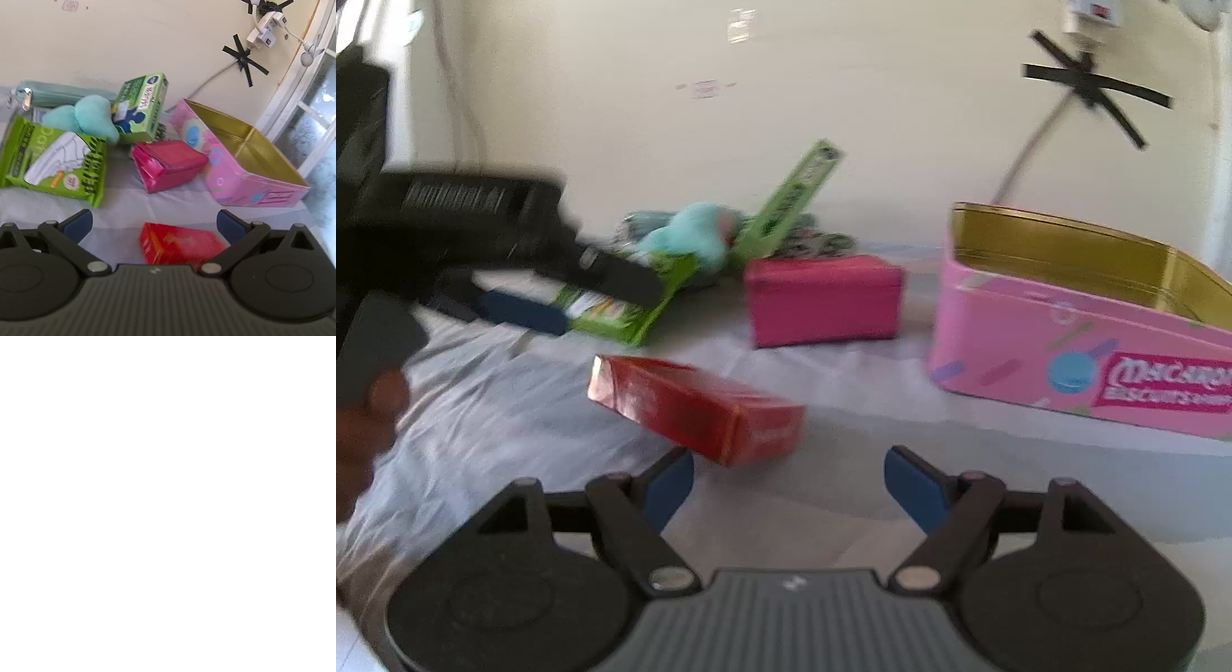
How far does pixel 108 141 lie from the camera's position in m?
0.248

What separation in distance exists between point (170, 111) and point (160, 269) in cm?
53.6

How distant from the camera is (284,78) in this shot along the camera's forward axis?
0.629 metres

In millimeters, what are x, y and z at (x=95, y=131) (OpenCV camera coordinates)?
(-92, -47, 232)

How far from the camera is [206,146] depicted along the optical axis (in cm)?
33.5

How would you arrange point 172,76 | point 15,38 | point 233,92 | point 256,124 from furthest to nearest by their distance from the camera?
point 256,124 → point 233,92 → point 172,76 → point 15,38

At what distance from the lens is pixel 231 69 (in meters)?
0.530

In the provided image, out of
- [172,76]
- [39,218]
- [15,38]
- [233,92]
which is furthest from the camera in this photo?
[233,92]

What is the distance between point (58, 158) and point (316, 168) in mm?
747

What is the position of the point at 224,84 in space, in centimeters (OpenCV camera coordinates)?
(18.4, -26.5, 56.1)

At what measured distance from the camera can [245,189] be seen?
0.273 m

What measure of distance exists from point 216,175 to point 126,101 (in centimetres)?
18.7

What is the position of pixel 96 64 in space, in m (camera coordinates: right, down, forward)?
(-0.168, -0.249, 0.390)

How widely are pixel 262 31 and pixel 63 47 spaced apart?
530 millimetres

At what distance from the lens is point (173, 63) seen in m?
0.460

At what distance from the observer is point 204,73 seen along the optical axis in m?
0.511

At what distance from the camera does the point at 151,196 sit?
9.93 inches

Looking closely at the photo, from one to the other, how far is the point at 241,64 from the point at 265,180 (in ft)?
1.443

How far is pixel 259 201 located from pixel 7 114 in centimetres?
48.0

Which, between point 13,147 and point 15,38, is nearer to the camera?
point 13,147

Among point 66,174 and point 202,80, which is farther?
point 202,80

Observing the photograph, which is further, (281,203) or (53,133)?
(281,203)

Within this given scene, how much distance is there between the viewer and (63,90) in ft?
0.921
